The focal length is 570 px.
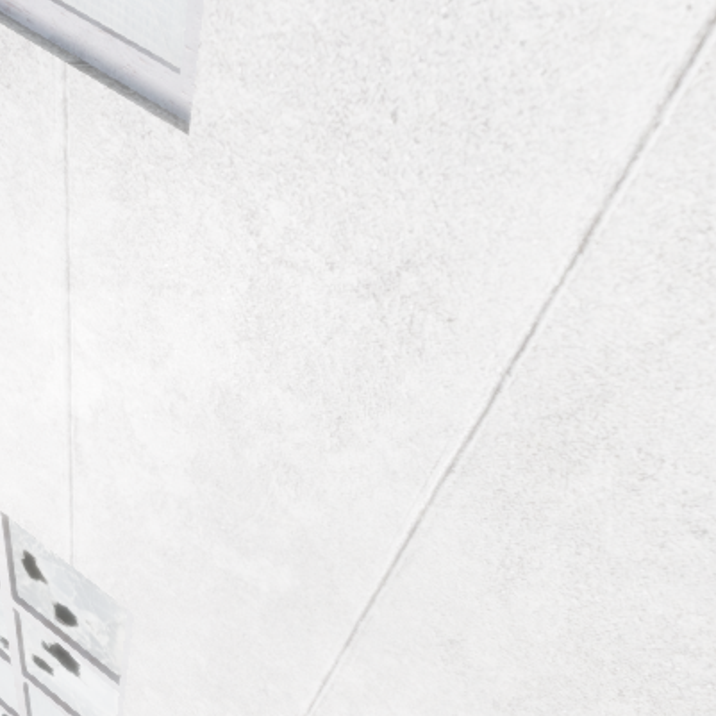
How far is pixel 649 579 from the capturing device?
4.29ft

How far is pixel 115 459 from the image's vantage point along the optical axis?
7.75ft

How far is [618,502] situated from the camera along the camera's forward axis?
4.14 feet

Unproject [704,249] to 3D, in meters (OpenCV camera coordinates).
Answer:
(0.63, -0.20, 0.95)

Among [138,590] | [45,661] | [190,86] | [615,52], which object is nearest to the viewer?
[615,52]

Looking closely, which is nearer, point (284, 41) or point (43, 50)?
point (284, 41)

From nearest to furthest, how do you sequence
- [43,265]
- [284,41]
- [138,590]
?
[284,41] → [43,265] → [138,590]

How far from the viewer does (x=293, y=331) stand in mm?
1574

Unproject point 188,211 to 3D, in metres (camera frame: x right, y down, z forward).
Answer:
(-0.43, -0.39, 1.59)

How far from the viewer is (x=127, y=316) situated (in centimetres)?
192

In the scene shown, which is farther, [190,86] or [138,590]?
[138,590]

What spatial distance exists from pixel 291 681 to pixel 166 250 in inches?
72.0

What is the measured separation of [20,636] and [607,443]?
14.8 feet

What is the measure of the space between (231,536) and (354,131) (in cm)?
155

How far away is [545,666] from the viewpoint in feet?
5.32

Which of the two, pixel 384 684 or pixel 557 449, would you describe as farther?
pixel 384 684

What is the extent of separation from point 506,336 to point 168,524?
1.70m

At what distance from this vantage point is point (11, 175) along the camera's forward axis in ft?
6.28

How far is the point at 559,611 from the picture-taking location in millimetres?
1500

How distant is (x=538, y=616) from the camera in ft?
5.09

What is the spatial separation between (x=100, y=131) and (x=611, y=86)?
4.31 feet

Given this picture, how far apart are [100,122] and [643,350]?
148 centimetres

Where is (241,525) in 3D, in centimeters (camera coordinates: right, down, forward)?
(-40, 60, 212)
